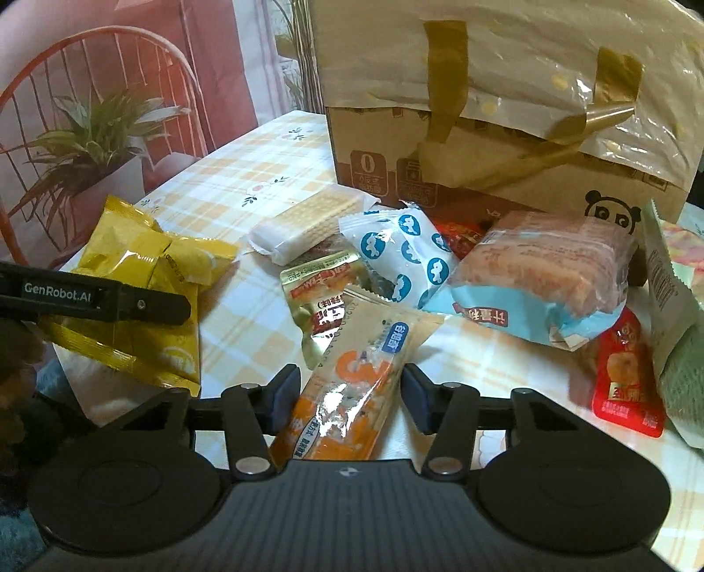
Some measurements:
potted plant (x, y) = (93, 141)
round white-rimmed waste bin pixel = not in view
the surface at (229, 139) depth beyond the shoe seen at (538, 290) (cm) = not visible
orange-and-beige snack bar packet in view = true
